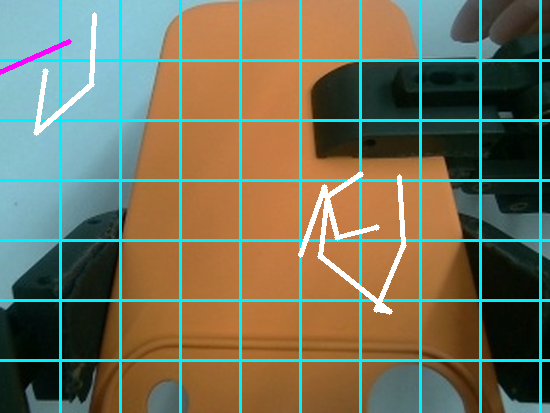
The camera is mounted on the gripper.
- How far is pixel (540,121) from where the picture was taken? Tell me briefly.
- Measured from the camera, pixel (540,121) is 8.0 cm away.
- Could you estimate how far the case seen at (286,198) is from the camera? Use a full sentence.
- The case seen at (286,198) lies at roughly 7.7 cm from the camera.
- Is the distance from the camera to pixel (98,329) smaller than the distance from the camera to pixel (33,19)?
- Yes
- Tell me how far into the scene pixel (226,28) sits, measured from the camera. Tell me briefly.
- From the lens, pixel (226,28) is about 9.5 cm away.
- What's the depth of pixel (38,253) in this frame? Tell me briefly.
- Pixel (38,253) has a depth from the camera of 15.3 cm.
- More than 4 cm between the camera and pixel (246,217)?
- Yes
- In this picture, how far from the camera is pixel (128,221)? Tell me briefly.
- The picture puts pixel (128,221) at a depth of 7.4 cm.
